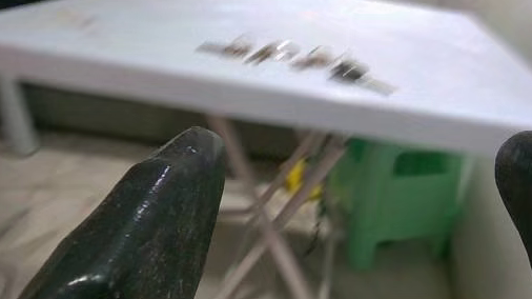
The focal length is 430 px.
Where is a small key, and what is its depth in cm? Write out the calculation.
Position in the image: (350, 72)
Edges: (334, 67), (391, 85)
Size in the image = √((391 − 334)² + (85 − 67)²) = 60 px
True size ≈ 7.2 cm
Distance = focal length × true size ÷ size in the image = 430 × 7.2 ÷ 60 = 51.6 cm
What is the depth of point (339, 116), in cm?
46.0
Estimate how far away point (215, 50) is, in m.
0.541
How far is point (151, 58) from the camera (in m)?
0.490
